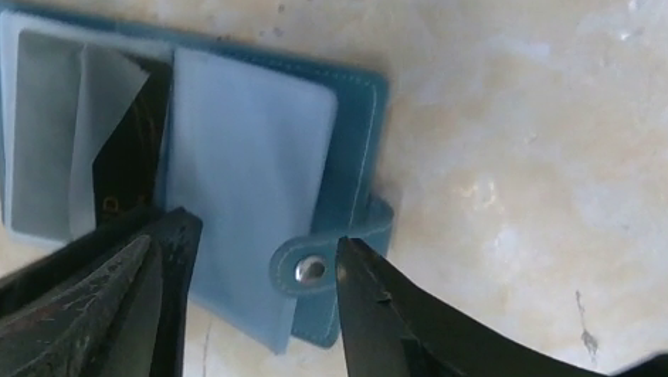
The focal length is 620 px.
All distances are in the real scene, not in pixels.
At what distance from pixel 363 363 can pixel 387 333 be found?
2.4 cm

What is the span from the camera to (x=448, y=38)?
185mm

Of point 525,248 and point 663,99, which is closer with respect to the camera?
point 663,99

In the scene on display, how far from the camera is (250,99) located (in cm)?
19.4

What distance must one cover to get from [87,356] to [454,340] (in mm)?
51

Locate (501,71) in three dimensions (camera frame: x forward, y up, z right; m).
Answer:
(0.185, 0.034, 0.049)

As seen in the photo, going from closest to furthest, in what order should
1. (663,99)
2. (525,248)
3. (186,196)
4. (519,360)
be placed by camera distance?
(519,360)
(663,99)
(525,248)
(186,196)

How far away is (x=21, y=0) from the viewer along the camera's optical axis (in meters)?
0.220

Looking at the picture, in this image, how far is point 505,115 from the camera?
18.9 centimetres

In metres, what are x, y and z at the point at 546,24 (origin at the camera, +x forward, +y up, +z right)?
(0.177, 0.046, 0.059)

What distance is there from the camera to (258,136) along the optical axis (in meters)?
0.197

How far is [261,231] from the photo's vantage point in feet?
0.681

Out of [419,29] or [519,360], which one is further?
[419,29]

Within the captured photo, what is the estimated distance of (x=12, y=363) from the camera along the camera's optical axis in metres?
0.071

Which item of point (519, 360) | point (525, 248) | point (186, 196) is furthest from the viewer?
point (186, 196)

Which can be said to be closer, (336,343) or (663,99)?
(663,99)

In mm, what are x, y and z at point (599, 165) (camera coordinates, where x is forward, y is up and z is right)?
(187, 7, 77)

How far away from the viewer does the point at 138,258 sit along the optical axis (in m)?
0.122

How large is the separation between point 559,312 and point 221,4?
150 mm

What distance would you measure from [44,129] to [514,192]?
16.3cm

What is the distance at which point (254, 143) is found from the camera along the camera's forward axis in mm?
199

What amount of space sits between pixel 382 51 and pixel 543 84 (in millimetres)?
48

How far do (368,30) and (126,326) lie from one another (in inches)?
4.75
